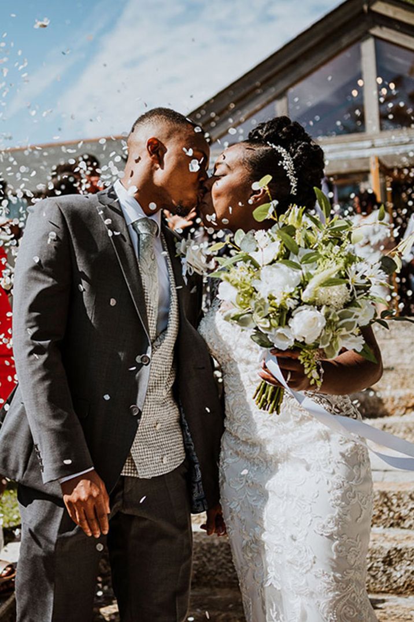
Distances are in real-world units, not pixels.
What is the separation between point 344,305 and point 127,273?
804 millimetres

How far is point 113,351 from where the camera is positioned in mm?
2535

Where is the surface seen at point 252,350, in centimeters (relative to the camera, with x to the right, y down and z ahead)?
(17, 15, 273)

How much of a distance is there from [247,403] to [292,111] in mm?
8085

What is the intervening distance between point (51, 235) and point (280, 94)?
27.4ft

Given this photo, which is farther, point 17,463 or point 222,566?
point 222,566

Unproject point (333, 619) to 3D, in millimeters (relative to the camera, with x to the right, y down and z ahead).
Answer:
(442, 1075, 2463)

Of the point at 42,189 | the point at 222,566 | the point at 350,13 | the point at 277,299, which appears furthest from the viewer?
the point at 350,13

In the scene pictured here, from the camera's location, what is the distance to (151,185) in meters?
2.75

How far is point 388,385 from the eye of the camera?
6137mm

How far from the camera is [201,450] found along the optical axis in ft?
9.10

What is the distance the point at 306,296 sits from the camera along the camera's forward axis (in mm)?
2207

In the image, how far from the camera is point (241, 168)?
2.84m

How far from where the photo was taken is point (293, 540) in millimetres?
2539

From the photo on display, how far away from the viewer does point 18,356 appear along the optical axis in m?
2.43

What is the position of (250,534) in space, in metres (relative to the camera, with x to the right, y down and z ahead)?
(0.17, 0.85, 2.69)

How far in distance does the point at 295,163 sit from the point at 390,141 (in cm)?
761

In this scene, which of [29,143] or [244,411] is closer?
[244,411]

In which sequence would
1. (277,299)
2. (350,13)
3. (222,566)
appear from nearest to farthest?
(277,299)
(222,566)
(350,13)

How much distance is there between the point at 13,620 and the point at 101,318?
1858 millimetres

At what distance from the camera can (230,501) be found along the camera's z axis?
276cm

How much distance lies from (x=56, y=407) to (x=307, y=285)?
0.92 m
